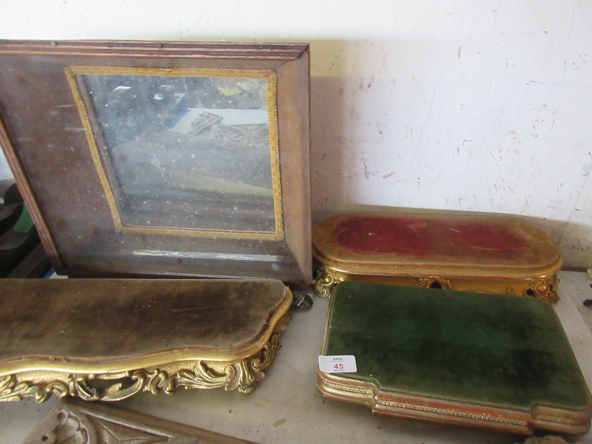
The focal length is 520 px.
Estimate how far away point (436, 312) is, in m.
0.750
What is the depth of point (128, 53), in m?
0.692
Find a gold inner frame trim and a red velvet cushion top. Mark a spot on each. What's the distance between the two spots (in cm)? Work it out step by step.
Gold inner frame trim: pixel (185, 72), depth ~ 71.5 cm
Red velvet cushion top: pixel (426, 237), depth ~ 85.3 cm
Offset across the image ~ 43.5 cm
Depth offset = 85.3 - 71.5 = 13.8 cm
Straight-line distance = sqrt(offset across the image**2 + depth offset**2) = sqrt(43.5**2 + 13.8**2) = 45.6 cm
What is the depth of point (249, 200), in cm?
80.5
